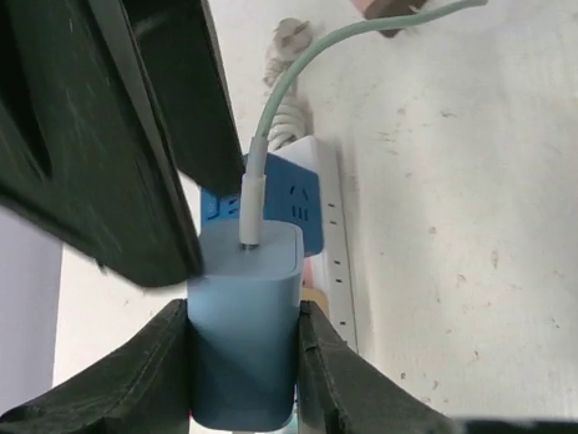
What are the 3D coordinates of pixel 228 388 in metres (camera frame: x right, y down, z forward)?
(-0.013, 0.038, 0.117)

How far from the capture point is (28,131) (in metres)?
0.102

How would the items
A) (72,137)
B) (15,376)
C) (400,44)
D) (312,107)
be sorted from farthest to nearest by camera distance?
(15,376)
(312,107)
(400,44)
(72,137)

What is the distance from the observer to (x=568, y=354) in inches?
11.13

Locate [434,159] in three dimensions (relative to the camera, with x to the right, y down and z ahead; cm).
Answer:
(9.4, -3.7, 36.1)

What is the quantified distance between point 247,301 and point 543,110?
0.268 meters

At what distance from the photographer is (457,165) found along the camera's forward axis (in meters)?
0.349

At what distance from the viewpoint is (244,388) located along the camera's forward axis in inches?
4.29

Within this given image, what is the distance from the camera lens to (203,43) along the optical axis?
192 mm

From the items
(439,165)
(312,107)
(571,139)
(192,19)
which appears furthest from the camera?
(312,107)

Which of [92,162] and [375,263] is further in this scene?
[375,263]

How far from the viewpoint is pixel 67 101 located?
3.97 inches

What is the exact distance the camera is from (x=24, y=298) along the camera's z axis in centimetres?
66.9

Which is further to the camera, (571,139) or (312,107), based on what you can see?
(312,107)

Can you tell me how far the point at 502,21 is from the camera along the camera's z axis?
350 millimetres

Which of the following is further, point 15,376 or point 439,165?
point 15,376

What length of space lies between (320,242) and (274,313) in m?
0.248

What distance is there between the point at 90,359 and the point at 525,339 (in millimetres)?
467

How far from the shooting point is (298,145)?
0.402 metres

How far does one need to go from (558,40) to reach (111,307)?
47.9 centimetres

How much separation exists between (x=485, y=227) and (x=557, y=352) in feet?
0.265

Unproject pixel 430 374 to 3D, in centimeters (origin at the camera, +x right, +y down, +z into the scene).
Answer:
(8.6, 9.7, 32.9)
